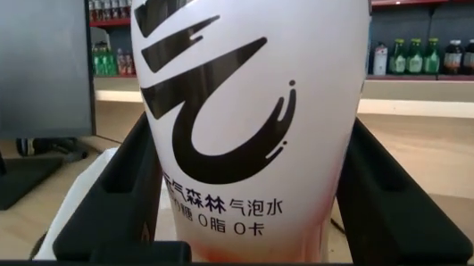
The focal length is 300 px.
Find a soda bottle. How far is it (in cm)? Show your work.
Pixel: (398, 58)
Endpoints: (397, 39), (397, 73)
Span in the image = 73 - 39 = 34 px
True span: about 16.5 cm
Distance = focal length * true span / span in the image = 300 * 16.5 / 34 = 145.6 cm
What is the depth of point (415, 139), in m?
0.425
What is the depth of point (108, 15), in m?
1.804
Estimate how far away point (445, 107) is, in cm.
32.0
